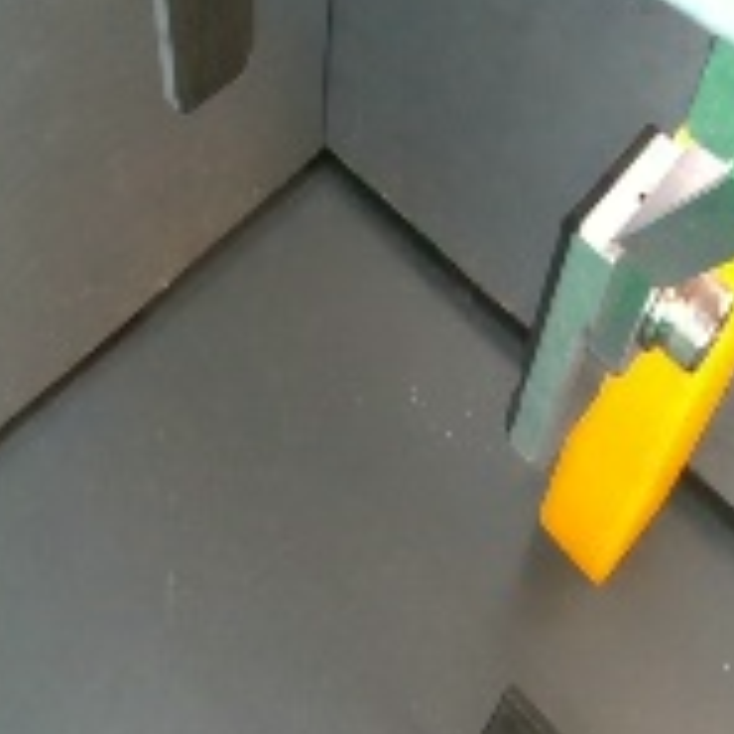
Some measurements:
1. Checking: how far is the surface at (x=309, y=379) from the surface at (x=637, y=458)?
roughly 14.5 centimeters
2. Checking: how far is the surface at (x=81, y=458) from the surface at (x=691, y=488)?
roughly 25.9 centimeters
3. Checking: how far is the surface at (x=374, y=617) from the surface at (x=726, y=622)?
roughly 13.7 centimeters
4. I need to know: is the surface at (x=726, y=622) nearer the camera than the surface at (x=637, y=458) is? Return a boolean.
false
5. Compute the depth of the surface at (x=374, y=617) in camera coordinates.
roughly 30.0 centimeters
6. Check the photo: how much farther is the surface at (x=691, y=488) than the surface at (x=255, y=696)?
roughly 5.6 centimeters
7. Is the surface at (x=309, y=379) in excess of 78 centimeters from the lens? Return a boolean.
false
